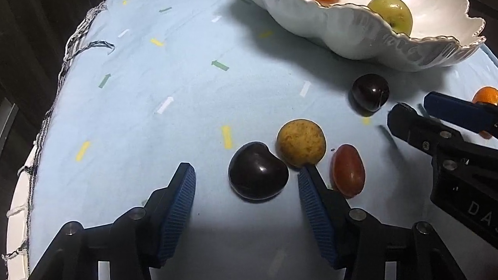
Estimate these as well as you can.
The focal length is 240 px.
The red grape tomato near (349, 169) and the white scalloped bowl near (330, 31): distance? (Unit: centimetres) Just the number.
8.5
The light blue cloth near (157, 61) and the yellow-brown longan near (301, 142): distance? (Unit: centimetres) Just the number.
12.9
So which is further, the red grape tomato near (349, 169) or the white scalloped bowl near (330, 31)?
white scalloped bowl
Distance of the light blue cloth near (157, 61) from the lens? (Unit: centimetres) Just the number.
17.8
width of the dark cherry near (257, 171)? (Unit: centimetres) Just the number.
2.9
